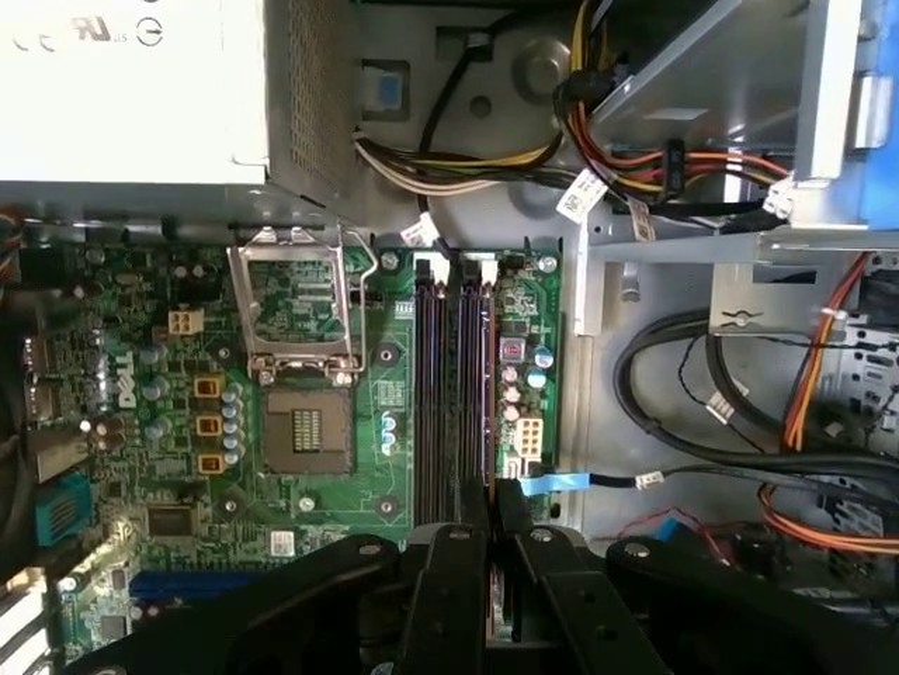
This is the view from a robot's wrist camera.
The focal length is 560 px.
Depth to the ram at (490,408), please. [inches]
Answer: 10.4 in
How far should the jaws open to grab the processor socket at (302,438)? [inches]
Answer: 1.6 in
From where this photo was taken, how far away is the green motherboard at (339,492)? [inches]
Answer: 10.6 in
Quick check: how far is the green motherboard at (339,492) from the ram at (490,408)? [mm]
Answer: 85 mm
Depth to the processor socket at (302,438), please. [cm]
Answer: 26.4 cm
